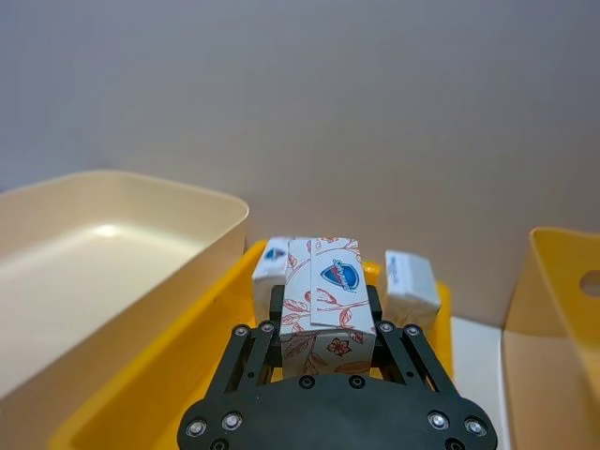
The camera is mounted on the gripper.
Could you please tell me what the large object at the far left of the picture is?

A cream-coloured plastic bin

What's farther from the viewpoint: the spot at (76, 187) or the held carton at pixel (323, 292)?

the spot at (76, 187)

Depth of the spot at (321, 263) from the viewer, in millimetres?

161mm

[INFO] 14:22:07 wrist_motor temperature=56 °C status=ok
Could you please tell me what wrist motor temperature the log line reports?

56 °C

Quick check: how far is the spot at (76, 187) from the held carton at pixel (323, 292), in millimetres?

434mm

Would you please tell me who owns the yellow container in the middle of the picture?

I'm afraid I can't tell from the photo who owns it.

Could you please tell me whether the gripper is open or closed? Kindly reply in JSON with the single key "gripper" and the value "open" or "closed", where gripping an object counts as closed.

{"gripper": "closed"}

